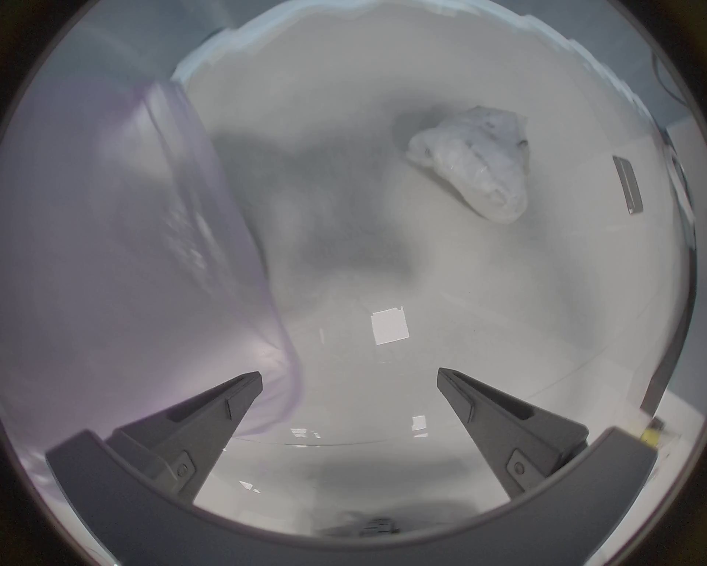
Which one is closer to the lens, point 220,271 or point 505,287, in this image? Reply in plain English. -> Of point 220,271 and point 505,287, the one in front from the camera's view is point 505,287.
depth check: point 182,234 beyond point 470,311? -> yep
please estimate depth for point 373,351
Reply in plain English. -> The photo places point 373,351 at a depth of 20 cm.
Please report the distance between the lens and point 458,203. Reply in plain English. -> The photo places point 458,203 at a depth of 17 cm.
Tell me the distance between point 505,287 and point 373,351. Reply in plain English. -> Measured point to point, point 505,287 and point 373,351 are 16 cm apart.
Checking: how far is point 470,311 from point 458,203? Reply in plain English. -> The straight-line distance between point 470,311 and point 458,203 is 11 cm.
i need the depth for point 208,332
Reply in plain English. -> The photo places point 208,332 at a depth of 22 cm.
